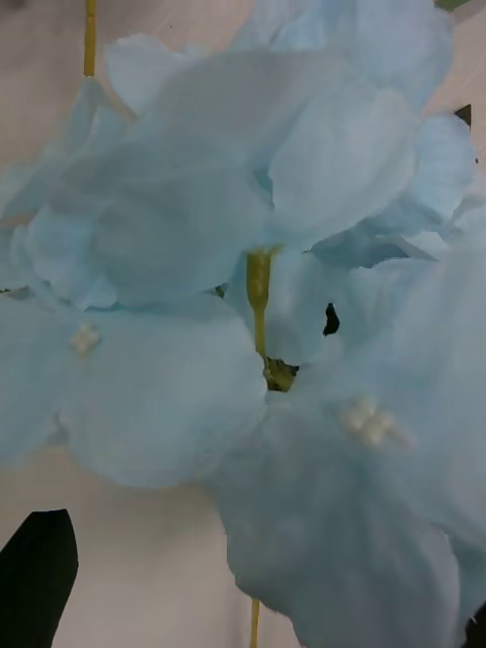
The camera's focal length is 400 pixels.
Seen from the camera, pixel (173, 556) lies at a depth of 6 inches.
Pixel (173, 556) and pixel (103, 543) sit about 1 inch from each other.
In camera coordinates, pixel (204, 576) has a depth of 6 inches.
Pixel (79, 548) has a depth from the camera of 6 inches.
